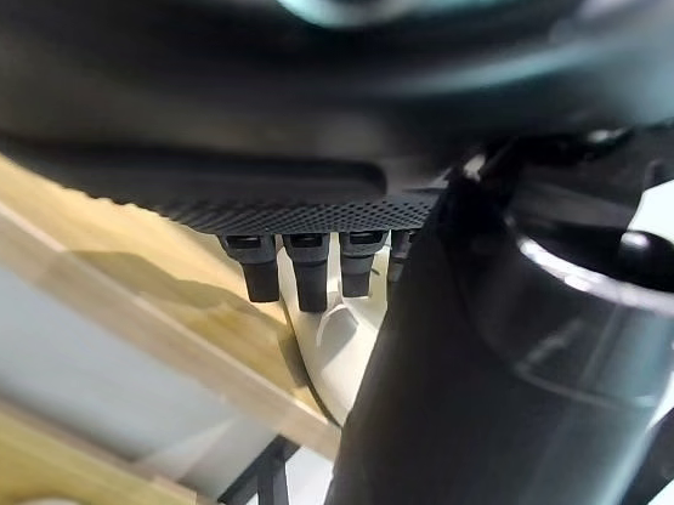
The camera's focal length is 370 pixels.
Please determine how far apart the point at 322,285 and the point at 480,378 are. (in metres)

Approx. 0.114 metres

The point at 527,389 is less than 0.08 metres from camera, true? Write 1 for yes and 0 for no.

1

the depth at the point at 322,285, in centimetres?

Approx. 16.4 centimetres

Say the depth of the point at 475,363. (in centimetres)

Approx. 5.4 centimetres

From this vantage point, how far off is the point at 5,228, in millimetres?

Approx. 119 millimetres

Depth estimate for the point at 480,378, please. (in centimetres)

Approx. 5.4 centimetres

